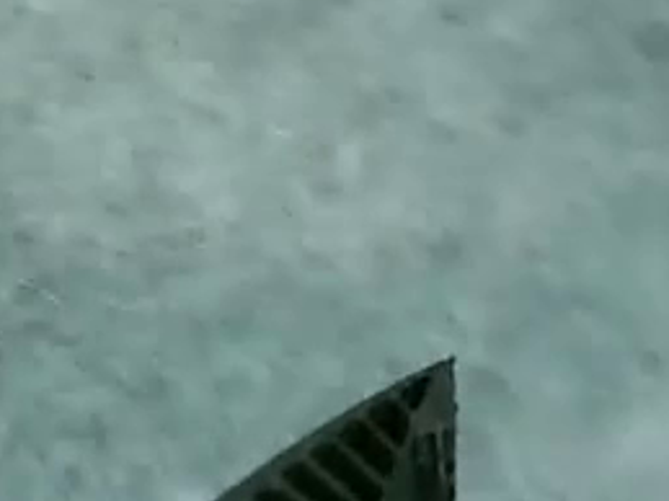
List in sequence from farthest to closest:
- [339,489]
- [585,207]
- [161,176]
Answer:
[161,176], [585,207], [339,489]

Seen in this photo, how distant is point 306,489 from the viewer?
0.11 meters

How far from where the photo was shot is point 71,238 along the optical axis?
209mm

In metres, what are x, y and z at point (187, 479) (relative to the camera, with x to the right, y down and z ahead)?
(-0.024, 0.038, 0.200)

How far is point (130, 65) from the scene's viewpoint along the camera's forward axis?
20.7 cm

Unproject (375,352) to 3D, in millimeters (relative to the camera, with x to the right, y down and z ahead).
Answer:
(7, 17, 191)

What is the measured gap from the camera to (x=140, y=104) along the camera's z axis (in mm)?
206

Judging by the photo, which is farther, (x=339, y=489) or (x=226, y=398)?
(x=226, y=398)

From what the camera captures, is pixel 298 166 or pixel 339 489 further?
pixel 298 166

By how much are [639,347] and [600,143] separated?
0.107 ft

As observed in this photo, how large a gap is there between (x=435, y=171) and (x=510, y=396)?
38mm

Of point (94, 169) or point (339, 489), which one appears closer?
point (339, 489)

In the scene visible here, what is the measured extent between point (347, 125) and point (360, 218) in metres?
0.02

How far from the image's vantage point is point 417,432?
0.12 metres

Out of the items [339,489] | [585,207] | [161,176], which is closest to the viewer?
[339,489]

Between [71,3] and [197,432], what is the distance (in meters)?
0.08

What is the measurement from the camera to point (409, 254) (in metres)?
0.19

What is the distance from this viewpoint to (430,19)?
19.0cm

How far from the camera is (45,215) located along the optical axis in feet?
0.69

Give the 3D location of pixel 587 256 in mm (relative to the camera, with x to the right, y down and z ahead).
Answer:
(40, 1, 180)

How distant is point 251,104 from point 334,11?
21 millimetres

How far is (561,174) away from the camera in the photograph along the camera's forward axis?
0.598ft
